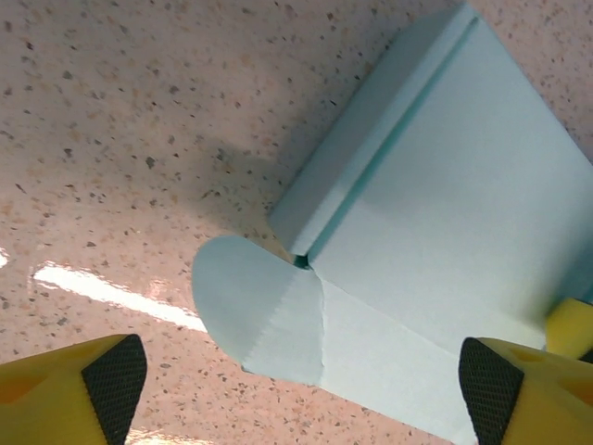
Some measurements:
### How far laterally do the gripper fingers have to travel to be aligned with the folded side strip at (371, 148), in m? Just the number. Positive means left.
-0.023

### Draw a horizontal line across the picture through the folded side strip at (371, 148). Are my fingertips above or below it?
below

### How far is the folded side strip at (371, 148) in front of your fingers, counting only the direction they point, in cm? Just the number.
5.4

